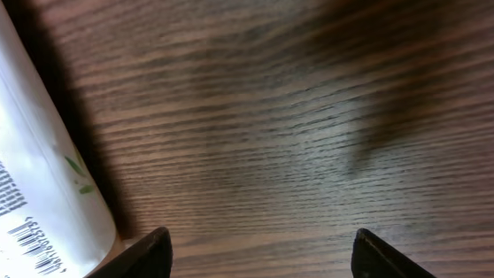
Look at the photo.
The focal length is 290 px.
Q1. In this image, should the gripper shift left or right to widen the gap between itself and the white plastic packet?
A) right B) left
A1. A

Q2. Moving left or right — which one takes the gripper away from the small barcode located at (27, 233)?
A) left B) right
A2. B

